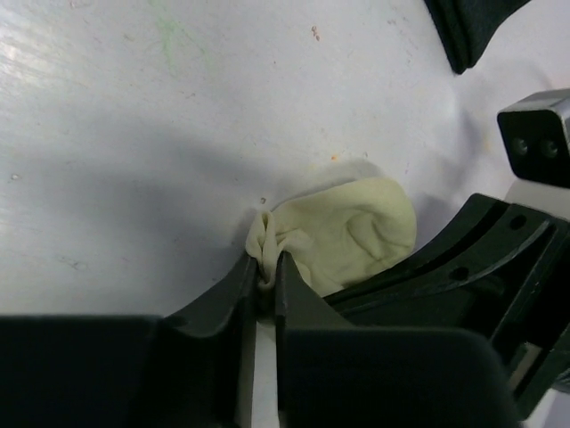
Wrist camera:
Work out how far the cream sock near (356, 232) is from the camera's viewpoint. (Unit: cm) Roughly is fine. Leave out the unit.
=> 17
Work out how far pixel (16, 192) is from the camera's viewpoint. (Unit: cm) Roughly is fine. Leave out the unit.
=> 11
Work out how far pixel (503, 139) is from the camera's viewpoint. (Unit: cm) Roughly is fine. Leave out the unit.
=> 20
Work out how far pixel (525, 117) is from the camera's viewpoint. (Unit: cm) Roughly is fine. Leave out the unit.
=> 17
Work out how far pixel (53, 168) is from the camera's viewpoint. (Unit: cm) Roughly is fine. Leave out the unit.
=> 11
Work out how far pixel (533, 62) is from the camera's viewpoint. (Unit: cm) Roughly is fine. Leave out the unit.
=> 25
